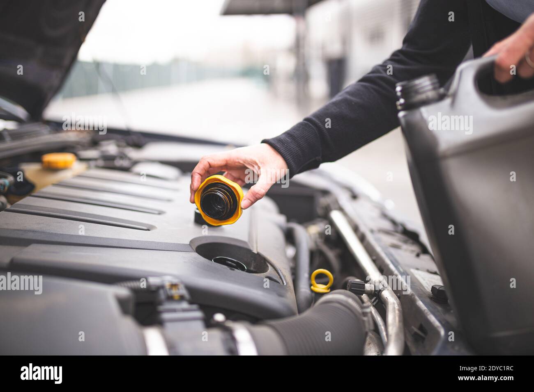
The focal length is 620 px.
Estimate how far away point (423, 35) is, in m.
0.844
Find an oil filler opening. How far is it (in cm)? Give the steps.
Location: (233, 257)
Edge pixels: (196, 246), (268, 266)
Apparent span = √((268 − 196)² + (266 − 246)²) = 75 px
Actual span ≈ 10.2 cm
Distance = focal length × actual span / apparent span = 620 × 10.2 / 75 = 84.3 cm
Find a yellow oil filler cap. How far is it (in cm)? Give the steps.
Location: (219, 200)
Edge pixels: (210, 176), (228, 224)
Apparent span = √((228 − 210)² + (224 − 176)²) = 51 px
Actual span ≈ 6.8 cm
Distance = focal length × actual span / apparent span = 620 × 6.8 / 51 = 82.7 cm
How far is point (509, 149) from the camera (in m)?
0.624
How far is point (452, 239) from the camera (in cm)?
62.5
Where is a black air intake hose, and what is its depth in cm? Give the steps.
Location: (315, 329)
Edge pixels: (254, 342), (363, 319)
Apparent span = √((363 − 254)² + (342 − 319)²) = 111 px
Actual span ≈ 11.4 cm
Distance = focal length × actual span / apparent span = 620 × 11.4 / 111 = 63.7 cm
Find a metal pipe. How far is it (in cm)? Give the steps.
Location: (376, 278)
Edge pixels: (339, 210), (403, 350)
Apparent span = √((403 − 339)² + (350 − 210)²) = 154 px
Actual span ≈ 19.6 cm
Distance = focal length × actual span / apparent span = 620 × 19.6 / 154 = 78.9 cm
